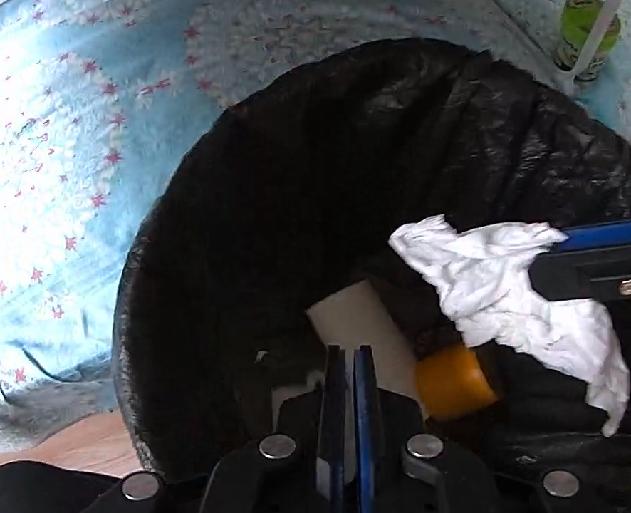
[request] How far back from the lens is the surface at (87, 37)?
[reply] 369 millimetres.
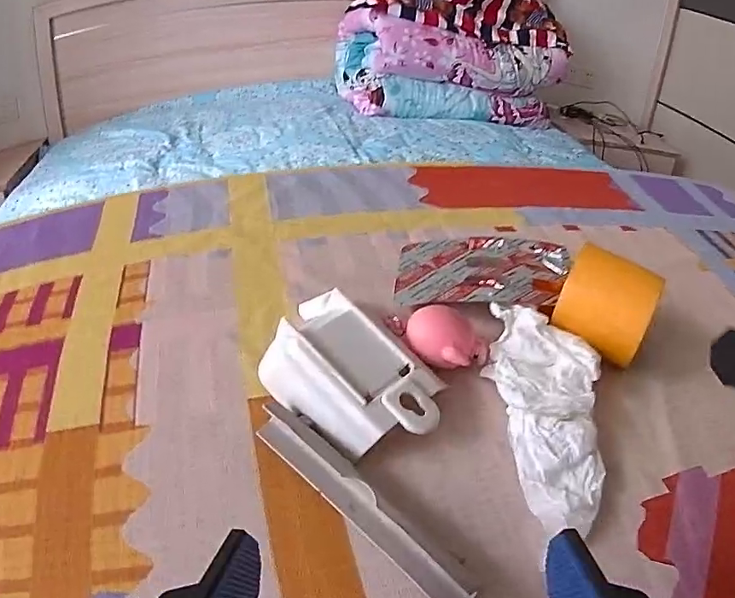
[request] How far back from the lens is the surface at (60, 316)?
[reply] 240 millimetres.
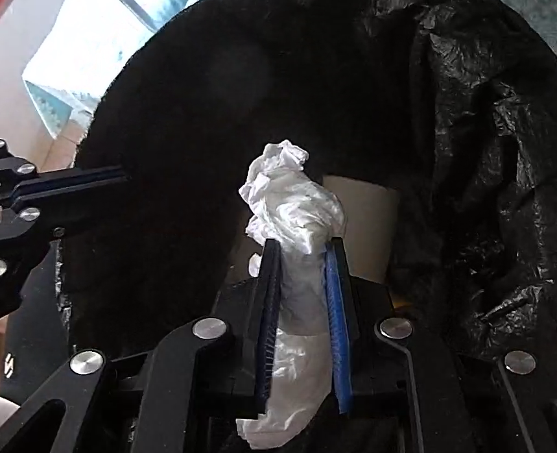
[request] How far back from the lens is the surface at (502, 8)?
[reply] 106 millimetres.
